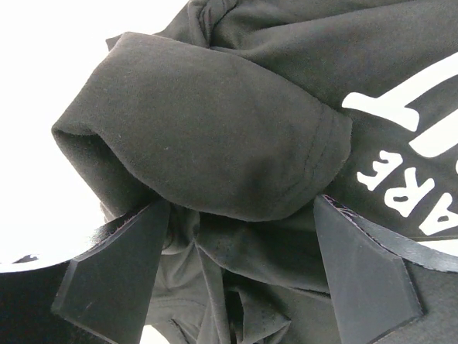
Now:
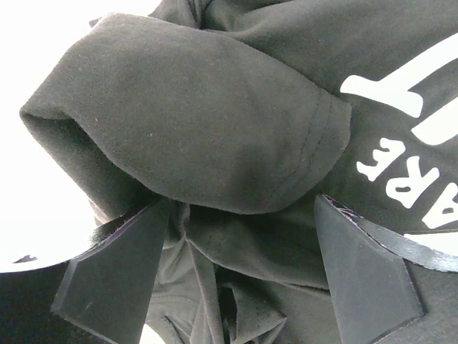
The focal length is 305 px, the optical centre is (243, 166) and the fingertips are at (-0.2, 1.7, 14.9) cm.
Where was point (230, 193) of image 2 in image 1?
[238, 202]
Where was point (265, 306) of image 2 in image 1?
[270, 309]
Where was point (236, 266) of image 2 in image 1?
[243, 270]
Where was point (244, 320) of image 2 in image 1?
[251, 323]
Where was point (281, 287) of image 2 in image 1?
[286, 291]
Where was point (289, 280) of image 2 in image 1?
[294, 285]
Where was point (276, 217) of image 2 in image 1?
[281, 225]
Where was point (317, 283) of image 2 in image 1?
[321, 288]
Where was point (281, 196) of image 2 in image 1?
[286, 204]
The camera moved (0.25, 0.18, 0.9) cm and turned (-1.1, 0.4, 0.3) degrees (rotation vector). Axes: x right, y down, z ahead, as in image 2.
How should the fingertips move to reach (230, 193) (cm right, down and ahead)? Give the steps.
Same point in image 1: (238, 202)
Lens distortion: small
Without the rotation = (238, 202) rotated by (1.1, -0.4, -0.3) degrees = (236, 196)
Shift in x = 236 - 230 = 6 px, too small to triangulate
Depth by eye ≈ 11.6 cm
Right of the camera = (x - centre x) * depth / focal length = (230 - 243) * 11.6 / 305 = -0.5 cm
Down from the camera = (y - centre y) * depth / focal length = (193 - 166) * 11.6 / 305 = 1.0 cm
From the fingertips = (right, down, depth) - fingertips = (-0.5, 1.0, 11.6) - (-0.2, 1.7, 14.9) = (-0.3, -0.7, -3.3) cm
Would closing now pinch that exact spot? no
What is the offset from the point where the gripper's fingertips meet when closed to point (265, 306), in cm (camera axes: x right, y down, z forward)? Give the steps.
Same point in image 1: (270, 309)
Lens distortion: small
Without the rotation = (270, 309) rotated by (1.1, -0.4, -0.3) degrees = (268, 302)
Shift in y = 302 - 306 = -4 px, too small to triangulate
Depth by eye ≈ 16.1 cm
Right of the camera = (x - centre x) * depth / focal length = (265 - 243) * 16.1 / 305 = 1.2 cm
Down from the camera = (y - centre y) * depth / focal length = (306 - 166) * 16.1 / 305 = 7.4 cm
From the fingertips = (right, down, depth) - fingertips = (1.2, 7.4, 16.1) - (-0.2, 1.7, 14.9) = (1.4, 5.7, 1.2) cm
Would closing now pinch that exact spot? no
